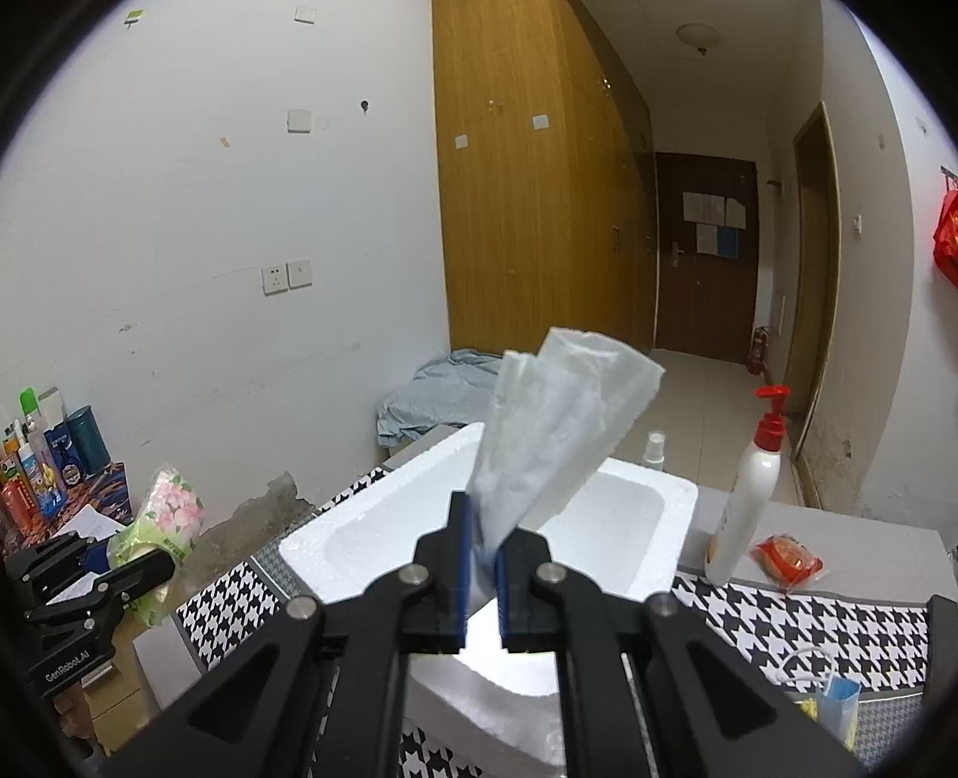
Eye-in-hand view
Can you estimate how long the white paper towel is, in meters?
~0.061 m
Distance of the white paper towel from the lens, in meters?
~0.097 m
How wide is the white paper towel where the fingers would close on it, in meters?
~0.036 m
